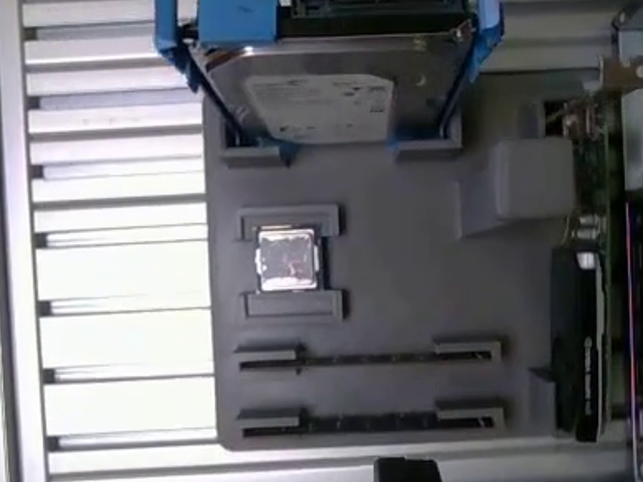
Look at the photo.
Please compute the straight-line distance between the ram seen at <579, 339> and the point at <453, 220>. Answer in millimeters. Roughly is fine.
103
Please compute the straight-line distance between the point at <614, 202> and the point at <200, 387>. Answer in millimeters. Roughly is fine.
260
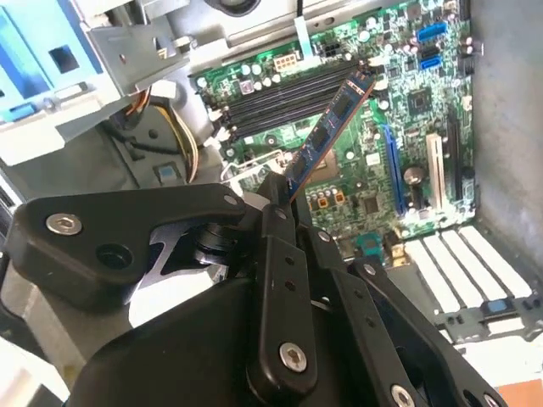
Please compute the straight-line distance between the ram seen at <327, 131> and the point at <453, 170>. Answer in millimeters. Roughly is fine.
264
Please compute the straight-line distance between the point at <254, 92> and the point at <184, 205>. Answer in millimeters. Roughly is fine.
237
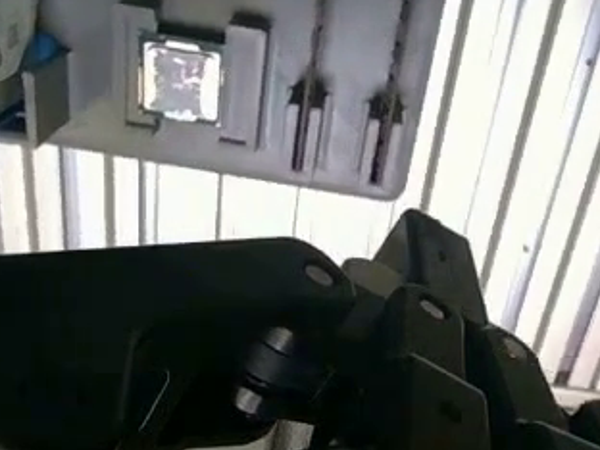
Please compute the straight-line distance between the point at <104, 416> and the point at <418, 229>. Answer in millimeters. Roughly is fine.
88
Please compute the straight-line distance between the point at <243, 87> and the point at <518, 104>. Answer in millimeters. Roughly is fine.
126
